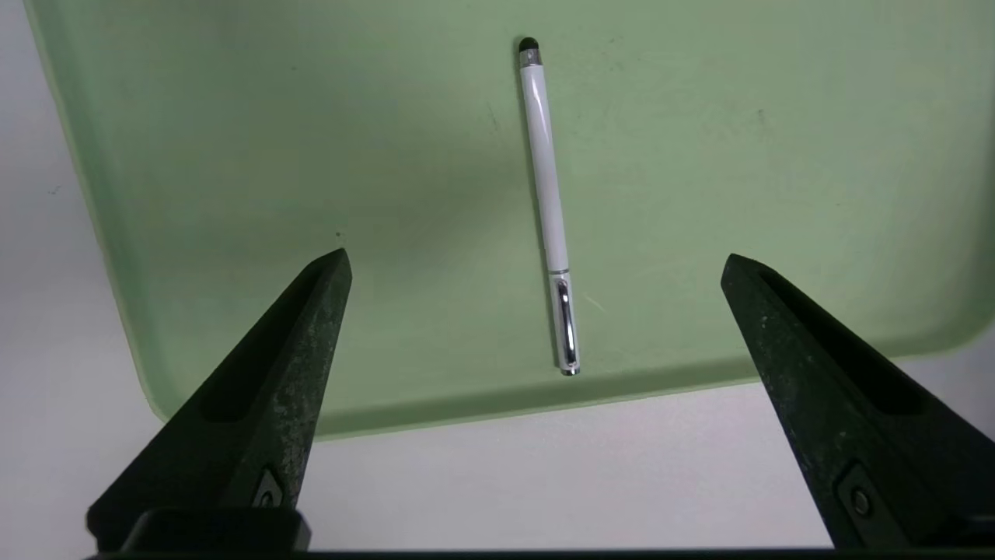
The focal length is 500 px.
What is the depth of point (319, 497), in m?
0.236
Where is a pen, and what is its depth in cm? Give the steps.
Location: (550, 210)
Edge pixels: (527, 37), (570, 375)
Span in pixels = √((570 − 527)² + (375 − 37)²) = 341 px
Actual span ≈ 13.9 cm
Depth = focal length × actual span / span in pixels = 500 × 13.9 / 341 = 20.4 cm
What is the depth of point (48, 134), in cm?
19.4
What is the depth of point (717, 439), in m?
0.242
